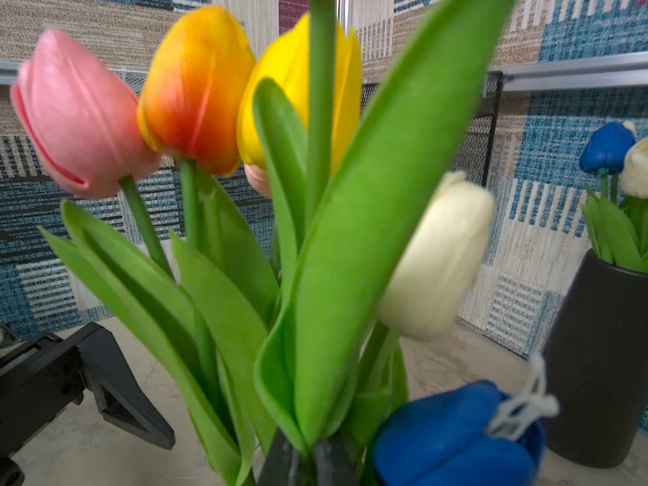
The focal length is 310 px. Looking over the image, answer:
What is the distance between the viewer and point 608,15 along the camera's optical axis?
0.39 m

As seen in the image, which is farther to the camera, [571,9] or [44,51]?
[571,9]

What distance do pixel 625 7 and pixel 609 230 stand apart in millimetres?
262

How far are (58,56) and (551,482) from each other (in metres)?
0.49

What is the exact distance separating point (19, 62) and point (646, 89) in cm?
84.4

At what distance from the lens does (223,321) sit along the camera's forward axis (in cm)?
9.7

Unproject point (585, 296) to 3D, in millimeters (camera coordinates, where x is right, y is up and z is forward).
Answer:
(257, -50, 322)

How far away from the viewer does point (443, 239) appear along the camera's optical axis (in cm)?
7.3

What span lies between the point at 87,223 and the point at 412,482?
12.0 cm

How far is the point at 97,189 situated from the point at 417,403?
126mm

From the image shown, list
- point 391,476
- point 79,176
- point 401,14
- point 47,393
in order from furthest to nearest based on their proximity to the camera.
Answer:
1. point 401,14
2. point 47,393
3. point 79,176
4. point 391,476

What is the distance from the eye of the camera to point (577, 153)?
1.442 ft

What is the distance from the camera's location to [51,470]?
31.4 cm

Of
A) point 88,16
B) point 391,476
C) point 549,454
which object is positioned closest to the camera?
point 391,476

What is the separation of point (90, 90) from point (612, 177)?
15.42 inches

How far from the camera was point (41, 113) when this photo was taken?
0.10 metres

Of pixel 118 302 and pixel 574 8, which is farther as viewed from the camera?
pixel 574 8

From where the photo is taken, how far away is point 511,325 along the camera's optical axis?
54.3 cm

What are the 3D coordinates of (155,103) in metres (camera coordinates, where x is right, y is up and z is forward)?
(-0.051, 0.039, 0.092)

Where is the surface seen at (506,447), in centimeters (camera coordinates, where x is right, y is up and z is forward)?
(3.9, -4.1, 6.8)

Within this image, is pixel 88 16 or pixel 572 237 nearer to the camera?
pixel 572 237

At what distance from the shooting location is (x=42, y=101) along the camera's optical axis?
0.309 ft

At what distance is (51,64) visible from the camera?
9.4 cm
